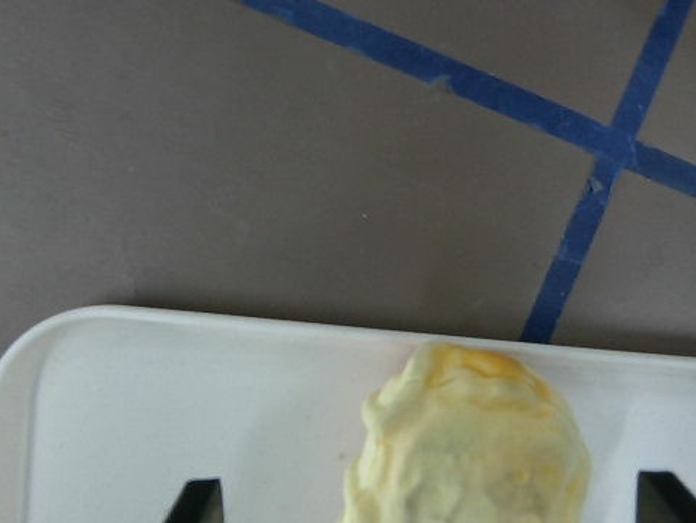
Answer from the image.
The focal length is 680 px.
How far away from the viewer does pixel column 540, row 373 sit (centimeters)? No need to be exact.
Approximately 22 centimetres
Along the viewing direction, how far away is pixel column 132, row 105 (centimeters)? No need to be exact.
Approximately 20 centimetres
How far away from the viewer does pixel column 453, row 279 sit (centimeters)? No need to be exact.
Approximately 22 centimetres
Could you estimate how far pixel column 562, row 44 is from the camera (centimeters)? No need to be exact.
Approximately 21 centimetres
